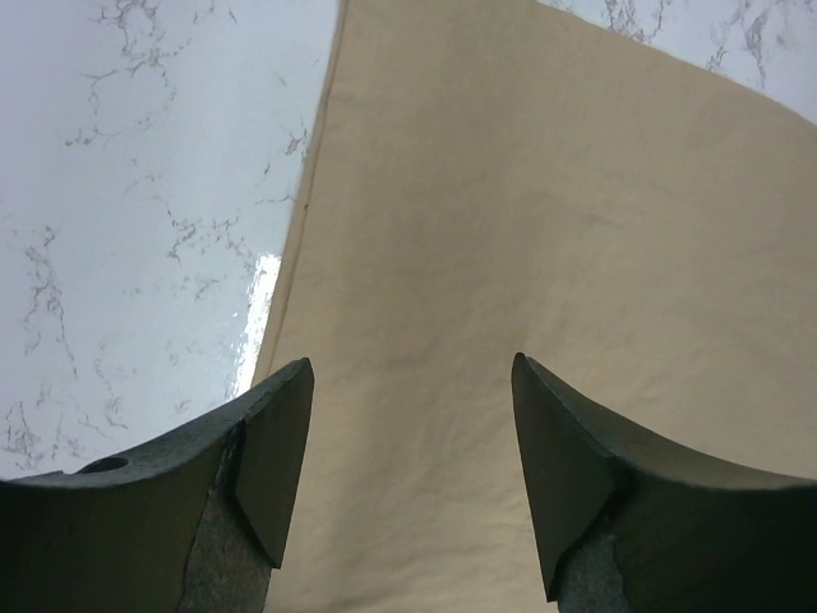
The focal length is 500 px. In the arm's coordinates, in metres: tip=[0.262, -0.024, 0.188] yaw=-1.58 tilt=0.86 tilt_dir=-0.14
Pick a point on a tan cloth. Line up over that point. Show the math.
Tan cloth: at (538, 185)
Going straight down, the gripper lands at: (373, 330)
Gap right in the image ≈ 0.110 m
Gap up in the image ≈ 0.095 m
Image right, in the arm's axes = (cos(yaw), sin(yaw)) = (cos(-1.58), sin(-1.58)) = (-0.009, -1.000)
Image up, in the arm's axes = (-sin(yaw), cos(yaw)) = (1.000, -0.009)
Move = gap right × image right + gap up × image up = 0.110 × (-0.009, -1.000) + 0.095 × (1.000, -0.009) = (0.094, -0.111) m
Target = tip + move = (0.262, -0.024) + (0.094, -0.111) = (0.356, -0.135) m
Distance to move = √(0.094² + (-0.111)²) = 0.145 m
Already lined up (within 0.02 m)? 0.145 ≥ 0.02, so no
